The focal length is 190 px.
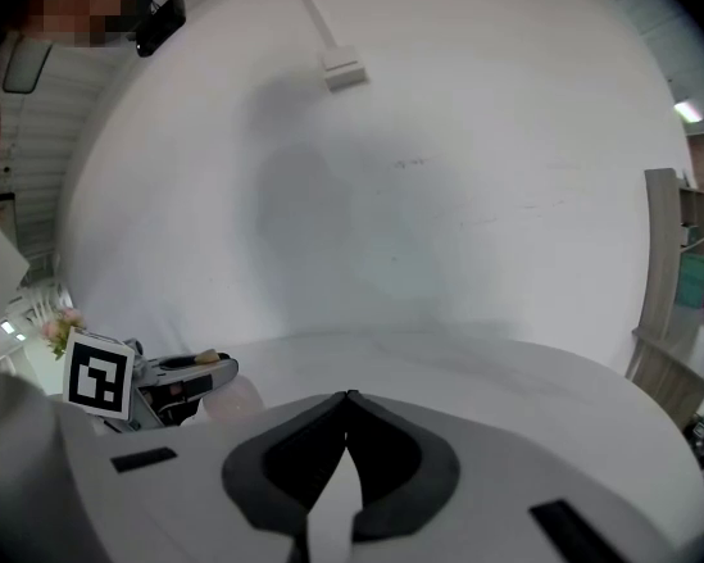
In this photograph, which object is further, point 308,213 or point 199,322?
point 199,322

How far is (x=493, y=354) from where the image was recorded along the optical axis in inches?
8.97

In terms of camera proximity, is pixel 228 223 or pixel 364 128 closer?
pixel 364 128

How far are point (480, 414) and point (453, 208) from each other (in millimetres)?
362

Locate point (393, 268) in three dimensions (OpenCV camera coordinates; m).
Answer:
(0.087, -0.028, 0.408)

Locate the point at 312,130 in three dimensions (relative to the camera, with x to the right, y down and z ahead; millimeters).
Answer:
(-84, -326, 357)

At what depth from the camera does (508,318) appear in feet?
1.29

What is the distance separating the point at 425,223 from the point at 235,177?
1.481 ft

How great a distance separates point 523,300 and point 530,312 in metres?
0.04

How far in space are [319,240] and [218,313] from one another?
0.39 metres

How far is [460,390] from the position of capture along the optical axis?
0.627 ft

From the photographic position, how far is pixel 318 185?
1.267ft

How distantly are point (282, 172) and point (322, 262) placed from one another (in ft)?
0.72

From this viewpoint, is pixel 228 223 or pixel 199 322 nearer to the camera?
pixel 228 223

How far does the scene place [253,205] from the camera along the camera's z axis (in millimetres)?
415

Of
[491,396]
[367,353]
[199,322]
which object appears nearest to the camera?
[491,396]

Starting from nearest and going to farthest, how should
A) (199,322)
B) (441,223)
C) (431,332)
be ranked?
(441,223) < (431,332) < (199,322)

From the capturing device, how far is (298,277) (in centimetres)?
44.2

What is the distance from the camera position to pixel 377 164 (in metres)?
0.36

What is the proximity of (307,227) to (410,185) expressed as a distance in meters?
0.23

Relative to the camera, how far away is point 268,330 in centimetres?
49.2

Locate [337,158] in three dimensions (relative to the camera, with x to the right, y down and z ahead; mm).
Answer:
(-29, -255, 367)

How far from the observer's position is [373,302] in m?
0.43
